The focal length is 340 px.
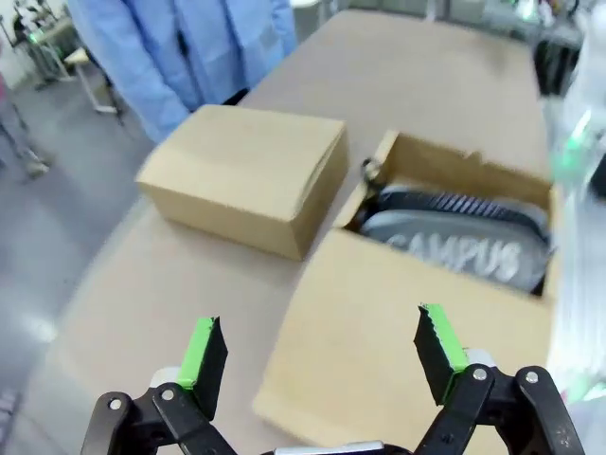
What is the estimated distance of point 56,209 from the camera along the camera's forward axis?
172.0 centimetres

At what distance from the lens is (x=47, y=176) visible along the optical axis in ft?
6.335

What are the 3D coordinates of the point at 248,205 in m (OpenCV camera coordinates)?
(-0.060, -0.030, 0.377)

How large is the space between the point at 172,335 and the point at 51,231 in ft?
5.857

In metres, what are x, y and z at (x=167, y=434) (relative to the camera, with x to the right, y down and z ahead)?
(-0.041, 0.061, 0.085)

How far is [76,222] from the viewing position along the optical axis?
1.631 metres

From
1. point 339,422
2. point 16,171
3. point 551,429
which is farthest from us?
point 16,171

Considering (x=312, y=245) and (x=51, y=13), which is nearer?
(x=312, y=245)

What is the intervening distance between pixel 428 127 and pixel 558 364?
0.459 m

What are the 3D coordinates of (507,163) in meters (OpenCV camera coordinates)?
(0.336, -0.113, 0.487)

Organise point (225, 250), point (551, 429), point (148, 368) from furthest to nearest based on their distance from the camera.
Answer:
1. point (225, 250)
2. point (148, 368)
3. point (551, 429)

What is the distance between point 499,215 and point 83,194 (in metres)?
2.092

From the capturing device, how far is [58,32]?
2458mm

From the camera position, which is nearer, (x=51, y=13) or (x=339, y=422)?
(x=339, y=422)

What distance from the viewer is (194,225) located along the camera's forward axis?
47.0 centimetres

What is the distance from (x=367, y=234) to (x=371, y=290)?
0.264ft

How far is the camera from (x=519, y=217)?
0.296 metres

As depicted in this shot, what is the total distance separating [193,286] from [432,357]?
1.214 ft

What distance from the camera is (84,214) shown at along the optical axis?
165.4 centimetres

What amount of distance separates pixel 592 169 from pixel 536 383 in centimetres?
88.2

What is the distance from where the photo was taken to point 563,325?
448mm

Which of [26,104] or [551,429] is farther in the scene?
[26,104]

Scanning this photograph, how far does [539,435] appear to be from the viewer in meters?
0.063
